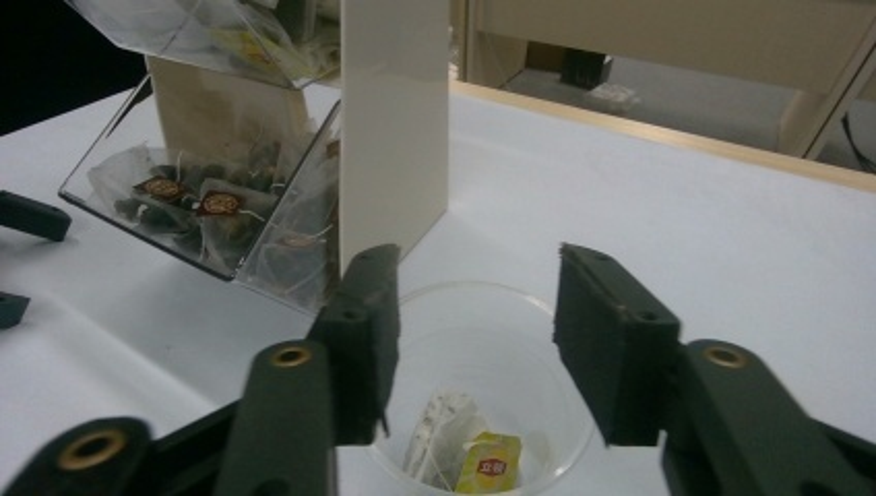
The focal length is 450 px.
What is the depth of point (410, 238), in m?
0.289
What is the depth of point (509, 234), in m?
0.311
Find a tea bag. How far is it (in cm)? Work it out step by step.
Position in the image: (451, 424)
Edge pixels: (418, 426), (466, 450)
Size in pixels = sqrt((466 - 418)^2 + (450 - 426)^2) = 54 px
Real size ≈ 1.9 cm
Distance from the camera = focal length * real size / size in pixels = 450 * 1.9 / 54 = 15.8 cm
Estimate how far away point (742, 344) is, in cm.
24.4
